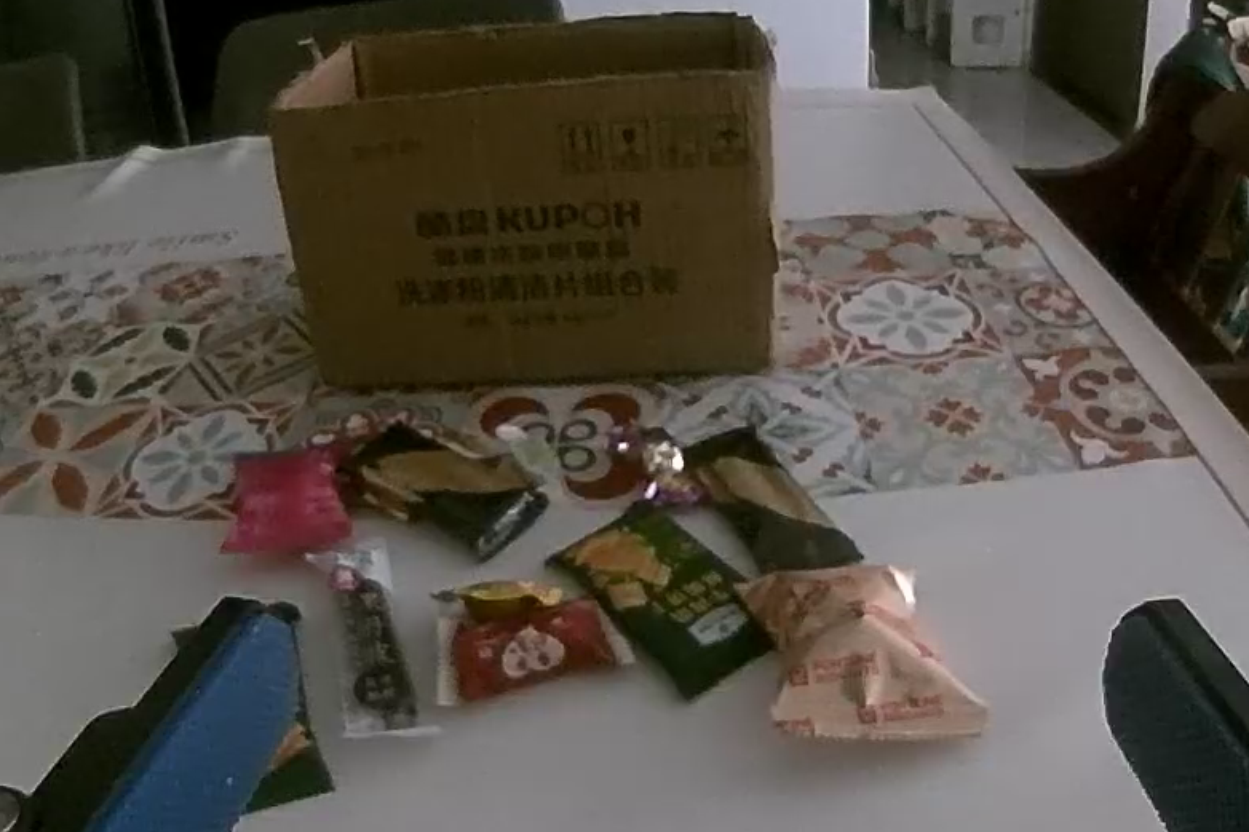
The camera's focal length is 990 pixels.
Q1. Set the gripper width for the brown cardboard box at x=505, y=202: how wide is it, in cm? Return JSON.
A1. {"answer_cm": 22.1}

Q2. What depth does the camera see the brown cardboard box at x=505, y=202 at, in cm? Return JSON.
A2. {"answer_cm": 42.6}

